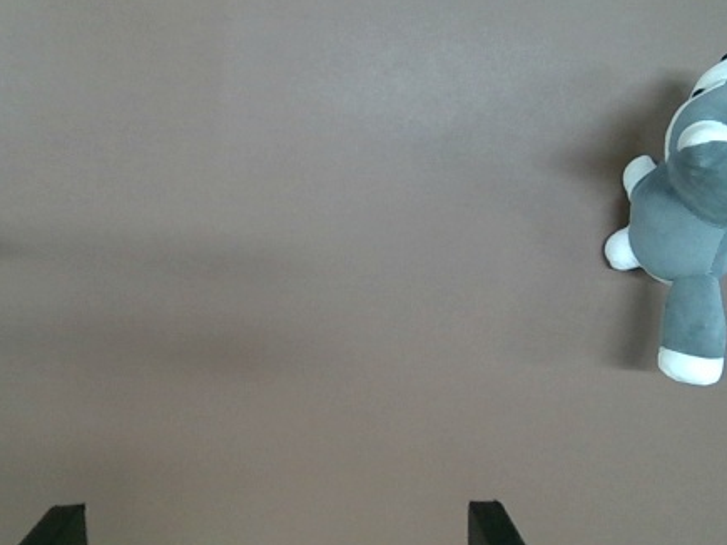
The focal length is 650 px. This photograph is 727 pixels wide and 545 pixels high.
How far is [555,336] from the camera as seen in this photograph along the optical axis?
2.222 feet

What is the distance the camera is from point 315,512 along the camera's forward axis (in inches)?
27.44

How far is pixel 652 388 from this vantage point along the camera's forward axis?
69.4 cm

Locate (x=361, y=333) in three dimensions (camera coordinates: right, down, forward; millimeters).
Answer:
(-2, 62, 665)

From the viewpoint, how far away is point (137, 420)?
0.67 m

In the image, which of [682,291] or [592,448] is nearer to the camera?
[682,291]

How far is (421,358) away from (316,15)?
35.3 centimetres

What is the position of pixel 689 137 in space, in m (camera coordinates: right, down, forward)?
(0.250, -0.104, 0.513)

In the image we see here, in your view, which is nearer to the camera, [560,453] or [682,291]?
[682,291]

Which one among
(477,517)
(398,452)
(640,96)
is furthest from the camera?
(398,452)

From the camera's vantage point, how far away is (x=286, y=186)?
0.63 m

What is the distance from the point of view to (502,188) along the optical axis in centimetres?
64.7

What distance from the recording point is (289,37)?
609 mm

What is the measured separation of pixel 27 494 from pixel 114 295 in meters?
0.25

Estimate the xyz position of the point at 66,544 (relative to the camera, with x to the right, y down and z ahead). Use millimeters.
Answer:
(-63, 58, 132)

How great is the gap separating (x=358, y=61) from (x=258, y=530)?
502mm

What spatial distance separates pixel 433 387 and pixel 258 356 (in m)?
0.18

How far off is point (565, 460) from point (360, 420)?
8.87 inches

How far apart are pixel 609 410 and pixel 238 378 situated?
391mm

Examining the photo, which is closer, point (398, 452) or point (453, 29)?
point (453, 29)

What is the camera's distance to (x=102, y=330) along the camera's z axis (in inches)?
25.49

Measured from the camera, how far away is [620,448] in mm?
704

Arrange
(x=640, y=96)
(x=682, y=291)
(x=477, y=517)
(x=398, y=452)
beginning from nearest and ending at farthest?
(x=477, y=517) → (x=682, y=291) → (x=640, y=96) → (x=398, y=452)
